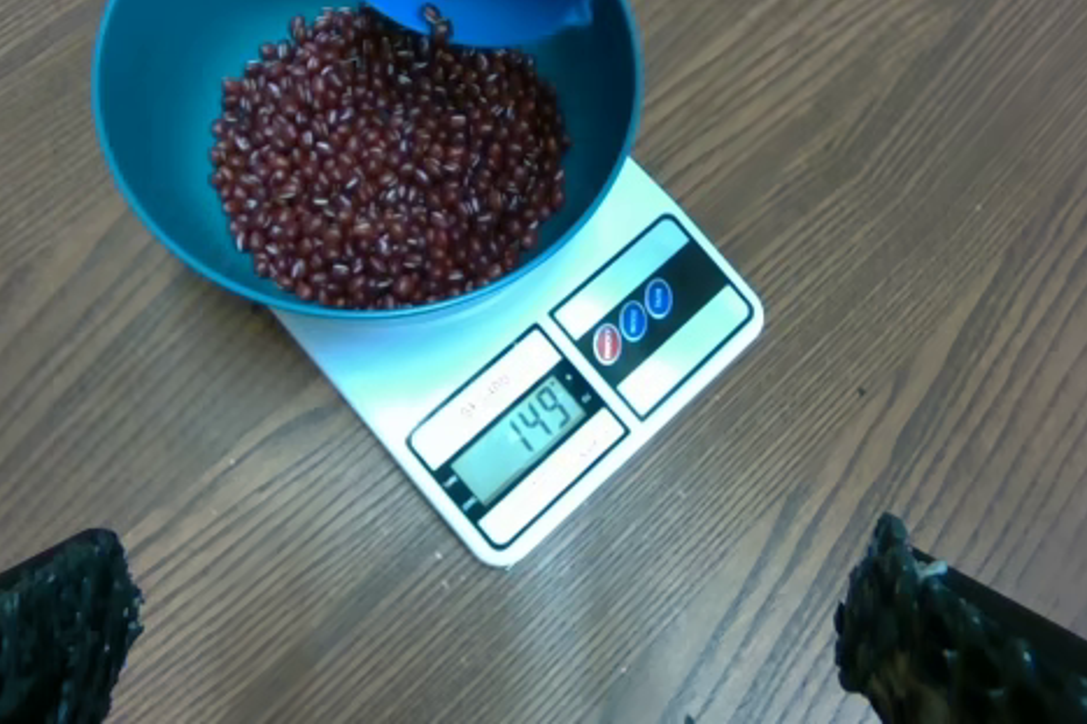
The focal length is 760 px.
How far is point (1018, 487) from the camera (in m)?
0.31
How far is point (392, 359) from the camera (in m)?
0.29
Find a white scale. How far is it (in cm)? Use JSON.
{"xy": [513, 389], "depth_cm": 28.9}
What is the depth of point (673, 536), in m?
0.29
